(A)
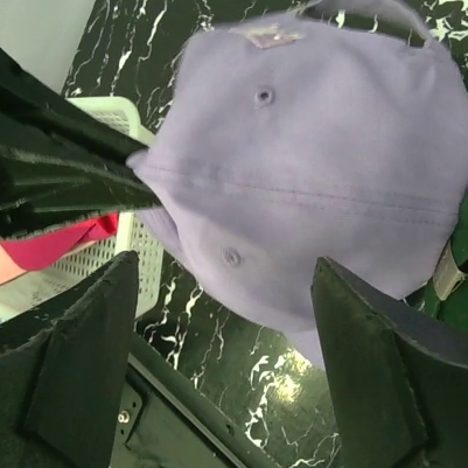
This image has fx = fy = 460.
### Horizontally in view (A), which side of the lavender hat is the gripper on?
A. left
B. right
A

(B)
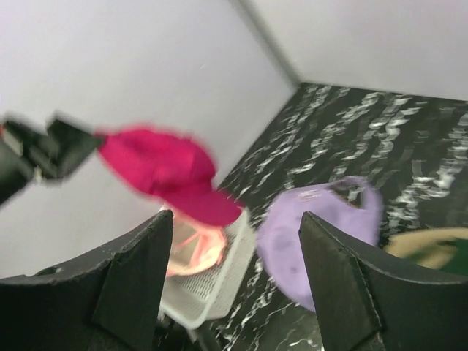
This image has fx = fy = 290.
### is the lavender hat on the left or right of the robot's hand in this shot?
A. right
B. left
A

